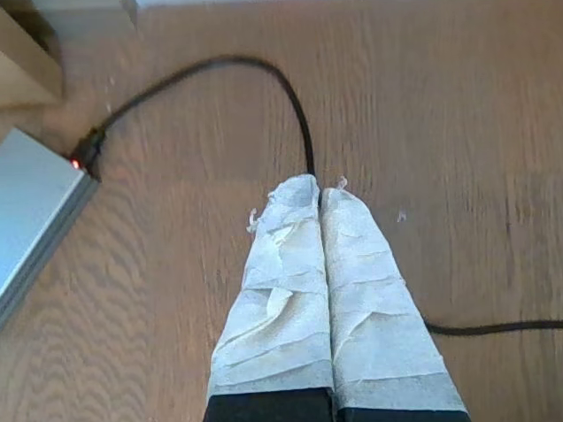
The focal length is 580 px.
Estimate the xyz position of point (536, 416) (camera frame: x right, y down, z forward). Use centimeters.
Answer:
(27.3, 22.0, 61.7)

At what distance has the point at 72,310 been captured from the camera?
0.651m

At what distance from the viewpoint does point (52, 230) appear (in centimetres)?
62.9

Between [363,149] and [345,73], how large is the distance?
0.096 m

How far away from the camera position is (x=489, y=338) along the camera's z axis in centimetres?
63.3

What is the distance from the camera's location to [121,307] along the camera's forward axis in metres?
0.650

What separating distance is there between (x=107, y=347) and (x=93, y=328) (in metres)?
0.027

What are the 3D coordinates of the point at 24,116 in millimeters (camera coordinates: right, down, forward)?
(-316, -116, 693)

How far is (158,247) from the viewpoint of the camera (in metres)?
0.661

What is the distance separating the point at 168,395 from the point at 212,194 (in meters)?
0.233

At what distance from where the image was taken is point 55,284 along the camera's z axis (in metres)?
0.657

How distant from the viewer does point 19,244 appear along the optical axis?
1.998 feet

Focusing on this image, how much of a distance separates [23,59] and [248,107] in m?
0.251

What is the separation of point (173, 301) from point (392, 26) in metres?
0.417

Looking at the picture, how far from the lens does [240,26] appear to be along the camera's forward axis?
70.7cm

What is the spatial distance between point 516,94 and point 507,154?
74 millimetres

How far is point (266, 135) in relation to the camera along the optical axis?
0.681m

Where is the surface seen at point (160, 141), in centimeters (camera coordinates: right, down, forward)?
(-14.5, -8.3, 68.4)
